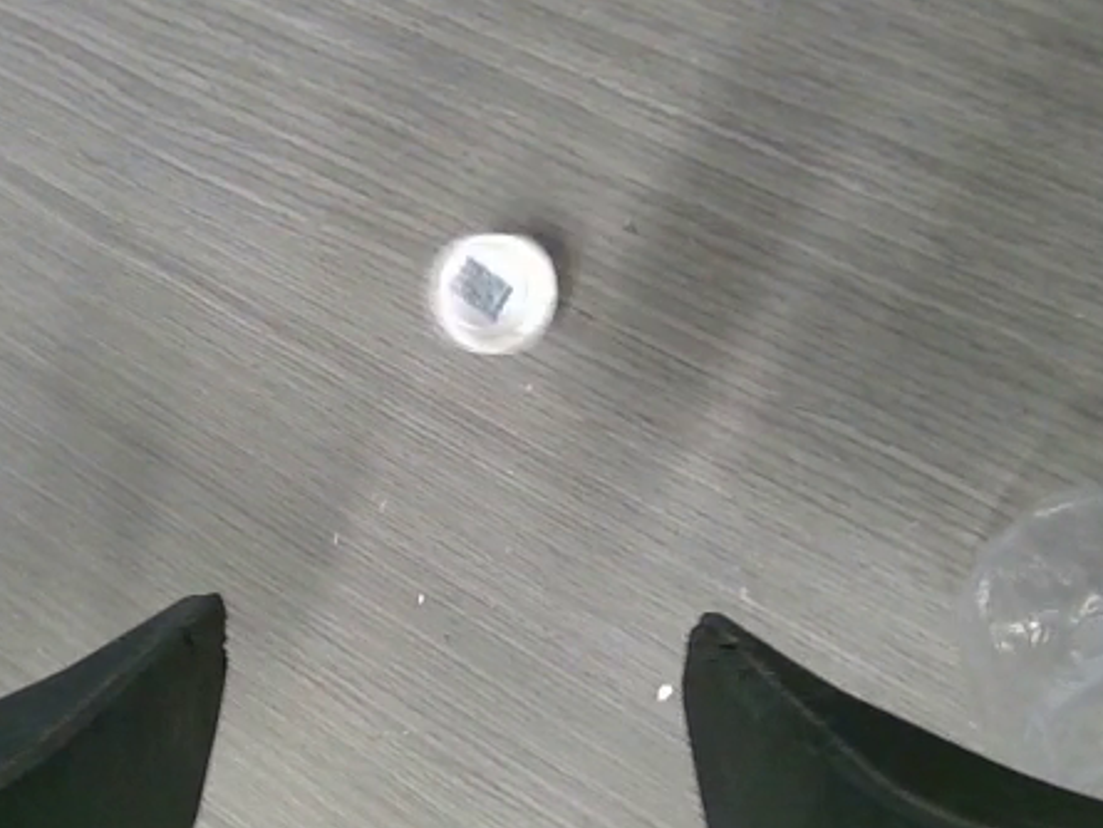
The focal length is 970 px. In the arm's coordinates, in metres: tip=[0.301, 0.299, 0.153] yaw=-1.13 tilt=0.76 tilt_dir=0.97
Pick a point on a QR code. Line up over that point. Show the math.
QR code: at (477, 283)
Where the gripper would land: (661, 477)
Error right in the image ≈ -0.052 m
Error up in the image ≈ 0.051 m
Image right, in the arm's axes = (cos(yaw), sin(yaw)) = (cos(-1.13), sin(-1.13)) = (0.427, -0.904)
Image up, in the arm's axes = (-sin(yaw), cos(yaw)) = (0.904, 0.427)
Move = error right × image right + error up × image up = -0.052 × (0.427, -0.904) + 0.051 × (0.904, 0.427) = (0.024, 0.069) m
Target = tip + move = (0.301, 0.299) + (0.024, 0.069) = (0.325, 0.368) m
Length of the move = √(0.024² + 0.069²) = 0.073 m
Lined up to begin with (within 0.02 m)? 0.073 ≥ 0.02, so no
